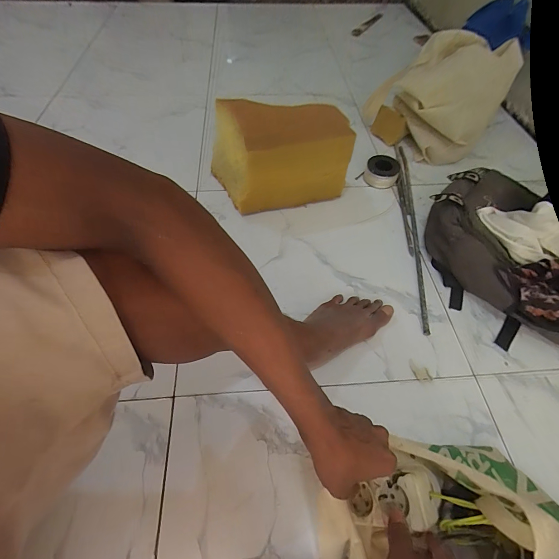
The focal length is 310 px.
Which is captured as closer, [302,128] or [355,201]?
[302,128]

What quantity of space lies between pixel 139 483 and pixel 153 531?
60mm

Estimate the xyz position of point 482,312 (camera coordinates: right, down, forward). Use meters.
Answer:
(0.385, 0.063, 0.594)

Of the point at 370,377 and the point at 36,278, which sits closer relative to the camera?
the point at 36,278

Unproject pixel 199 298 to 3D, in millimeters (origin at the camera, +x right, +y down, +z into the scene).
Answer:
(-57, 13, 225)

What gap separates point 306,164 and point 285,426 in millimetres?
499

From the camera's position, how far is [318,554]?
1.279 ft

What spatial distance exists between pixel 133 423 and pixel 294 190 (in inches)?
21.36

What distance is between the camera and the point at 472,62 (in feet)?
2.60

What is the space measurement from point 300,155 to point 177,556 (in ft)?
2.18

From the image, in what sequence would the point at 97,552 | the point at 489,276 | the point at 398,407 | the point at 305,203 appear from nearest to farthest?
the point at 97,552, the point at 398,407, the point at 489,276, the point at 305,203

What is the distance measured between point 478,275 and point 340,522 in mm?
479

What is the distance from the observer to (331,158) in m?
0.66

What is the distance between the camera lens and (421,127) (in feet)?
2.68

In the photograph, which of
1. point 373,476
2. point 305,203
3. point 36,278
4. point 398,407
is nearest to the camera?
point 36,278

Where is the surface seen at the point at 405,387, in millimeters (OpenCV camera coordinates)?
(207, 178, 514)

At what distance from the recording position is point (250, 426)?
47.7 cm

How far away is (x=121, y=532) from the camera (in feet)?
1.31

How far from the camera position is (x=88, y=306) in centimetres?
18.5

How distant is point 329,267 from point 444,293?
0.754ft

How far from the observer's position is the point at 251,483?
438 mm

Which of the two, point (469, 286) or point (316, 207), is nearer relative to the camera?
point (469, 286)

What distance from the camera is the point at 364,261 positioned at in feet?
2.15
